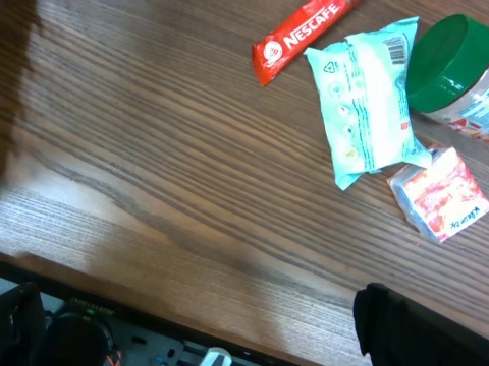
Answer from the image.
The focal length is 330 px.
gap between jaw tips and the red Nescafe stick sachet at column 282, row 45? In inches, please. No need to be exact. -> Approximately 9 in.
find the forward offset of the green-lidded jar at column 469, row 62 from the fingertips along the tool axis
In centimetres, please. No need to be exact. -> Roughly 16 cm.
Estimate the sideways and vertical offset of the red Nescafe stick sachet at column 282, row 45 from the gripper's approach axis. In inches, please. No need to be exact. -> Shift 3 in to the right and 2 in up.
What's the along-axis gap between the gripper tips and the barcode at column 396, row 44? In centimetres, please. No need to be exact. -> About 19 cm.
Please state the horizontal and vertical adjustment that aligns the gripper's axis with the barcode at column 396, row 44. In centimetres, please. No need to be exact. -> To center the barcode at column 396, row 44 on the tool axis, the gripper moves 14 cm to the right and 6 cm up.
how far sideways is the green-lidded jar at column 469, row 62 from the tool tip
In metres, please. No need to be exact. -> About 0.18 m to the right, I think.
